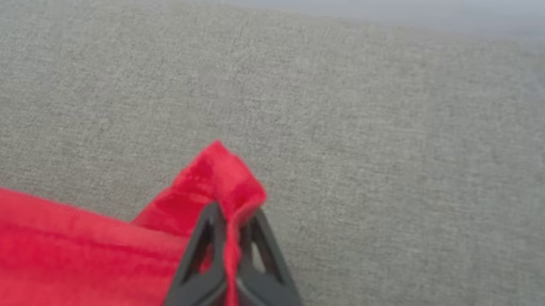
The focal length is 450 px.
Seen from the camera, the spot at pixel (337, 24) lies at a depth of 35 centimeters.
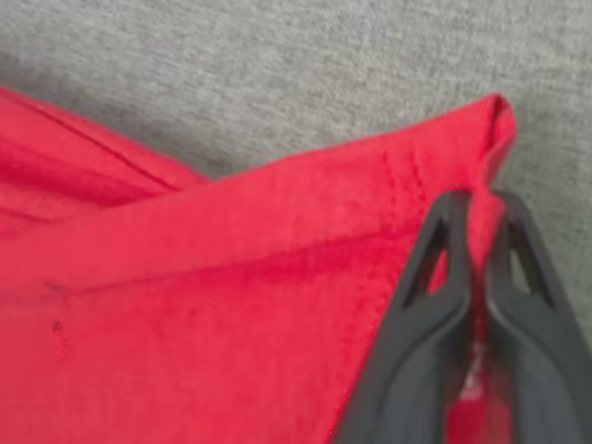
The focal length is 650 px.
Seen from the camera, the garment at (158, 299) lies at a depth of 15 centimeters.
